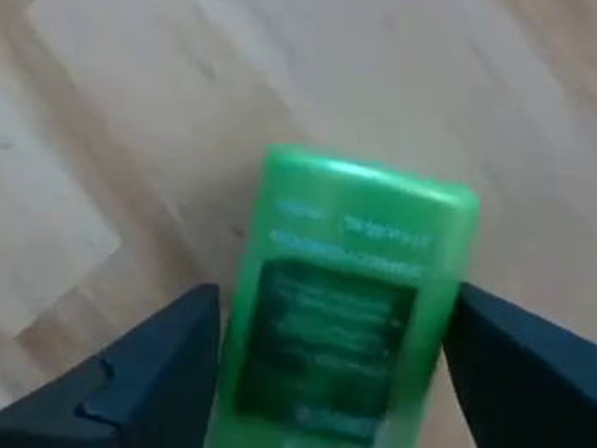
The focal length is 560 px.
Input: What depth would a depth sensor at the camera report for the small green bottle @ [340, 310]?
Output: Around 87 mm.
Input: What's the camera's distance to the spot at pixel [303, 322]?
Output: Around 87 mm.
Input: What's the distance between the small green bottle @ [340, 310] and the spot at pixel [528, 376]?
Output: Around 28 mm.
Input: Let me know the depth of the spot at pixel [265, 244].
Output: Around 87 mm.
Input: Give me the range from the camera to the spot at pixel [431, 128].
Output: Around 100 mm.
